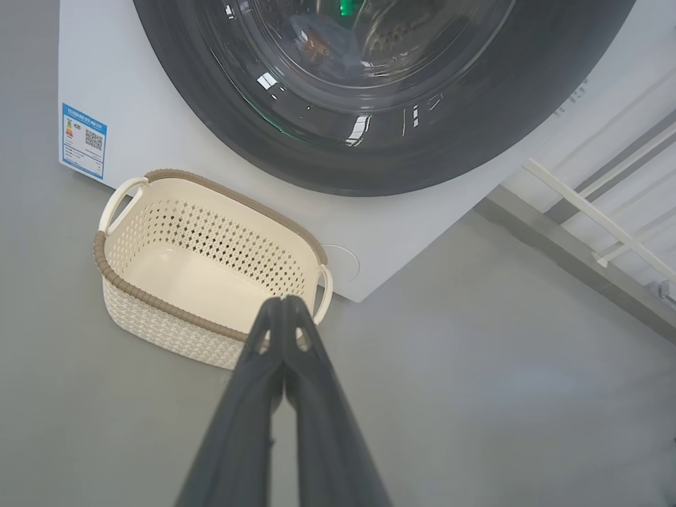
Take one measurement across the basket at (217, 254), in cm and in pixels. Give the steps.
Actual size ~ 22.6 cm
Endpoints: (175, 352), (243, 196)
Apparent size = sqrt((243 - 175)**2 + (352 - 196)**2) = 170 px
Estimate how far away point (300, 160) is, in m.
0.412
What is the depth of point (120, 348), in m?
0.418
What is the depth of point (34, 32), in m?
0.654
